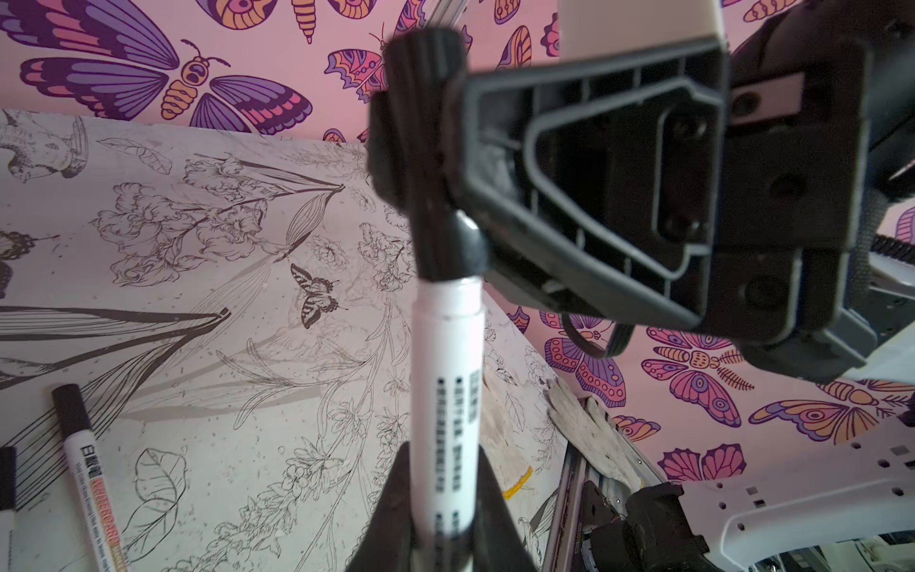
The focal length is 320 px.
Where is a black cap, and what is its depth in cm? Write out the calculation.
Position in the image: (68, 398)
Edge pixels: (63, 385), (76, 432)
Apparent size = √((76 - 63)² + (432 - 385)²) = 49 px
True size ≈ 3.3 cm
Distance from the camera = focal length × true size / apparent size = 320 × 3.3 / 49 = 21.6 cm
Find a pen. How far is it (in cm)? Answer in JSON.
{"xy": [81, 447], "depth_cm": 20.8}
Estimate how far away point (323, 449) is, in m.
0.308
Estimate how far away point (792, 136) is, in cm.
7.7
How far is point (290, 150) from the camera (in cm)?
56.7
